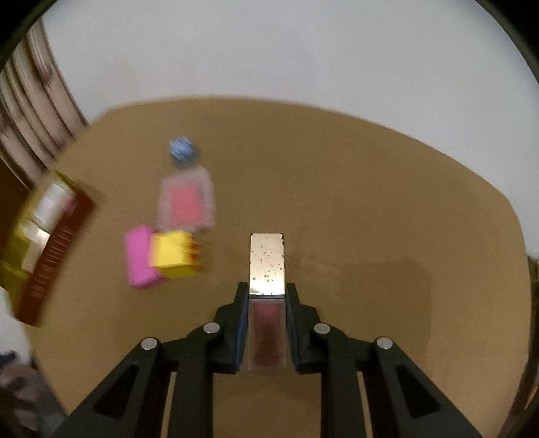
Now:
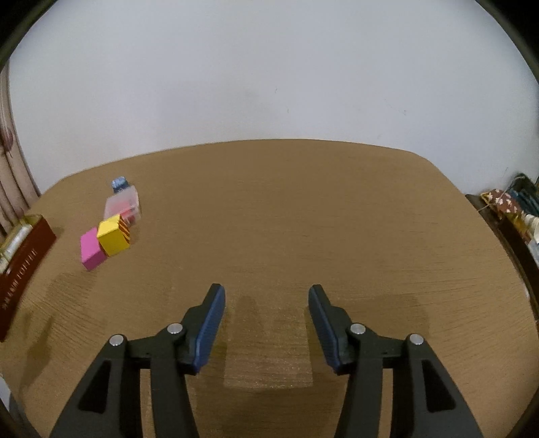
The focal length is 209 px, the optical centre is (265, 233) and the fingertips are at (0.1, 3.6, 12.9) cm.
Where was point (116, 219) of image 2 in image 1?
[183, 242]
